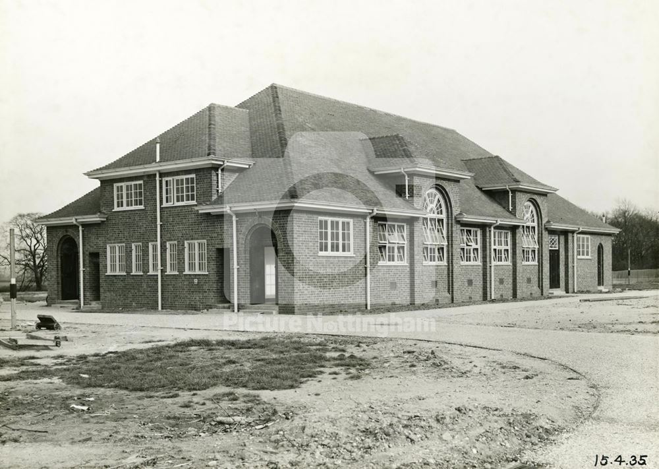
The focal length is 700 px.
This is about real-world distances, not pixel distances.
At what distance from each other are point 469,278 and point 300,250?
12.0 metres

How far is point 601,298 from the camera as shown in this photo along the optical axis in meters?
31.3

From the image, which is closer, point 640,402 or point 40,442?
point 40,442

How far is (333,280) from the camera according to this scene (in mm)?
24562

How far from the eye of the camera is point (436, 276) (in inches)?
1188

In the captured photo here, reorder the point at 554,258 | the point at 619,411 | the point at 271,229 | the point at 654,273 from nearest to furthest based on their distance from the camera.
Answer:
the point at 619,411, the point at 271,229, the point at 554,258, the point at 654,273

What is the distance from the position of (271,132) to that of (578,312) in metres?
13.3

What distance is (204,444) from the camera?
7.34 metres

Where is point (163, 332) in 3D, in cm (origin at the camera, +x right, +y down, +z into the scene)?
(-418, 247, 1777)

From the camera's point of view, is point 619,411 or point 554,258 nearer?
point 619,411

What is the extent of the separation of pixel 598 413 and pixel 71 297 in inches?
1119

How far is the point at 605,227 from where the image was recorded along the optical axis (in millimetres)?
43875

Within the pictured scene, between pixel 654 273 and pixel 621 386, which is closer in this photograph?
pixel 621 386

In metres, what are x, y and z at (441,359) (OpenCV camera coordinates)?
(1.98, 2.20, 12.48)

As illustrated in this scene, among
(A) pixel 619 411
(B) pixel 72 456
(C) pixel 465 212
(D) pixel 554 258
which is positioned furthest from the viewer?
(D) pixel 554 258

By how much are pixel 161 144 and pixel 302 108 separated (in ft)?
20.8

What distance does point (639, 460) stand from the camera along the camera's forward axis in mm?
7027

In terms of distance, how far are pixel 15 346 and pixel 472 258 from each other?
22669 millimetres

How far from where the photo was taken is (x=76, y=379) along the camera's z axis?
1091 centimetres

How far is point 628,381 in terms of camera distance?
10602mm

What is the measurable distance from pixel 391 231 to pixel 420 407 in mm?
18793

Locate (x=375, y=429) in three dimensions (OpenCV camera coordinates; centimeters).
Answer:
(51, 216, 784)

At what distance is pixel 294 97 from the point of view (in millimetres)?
31547
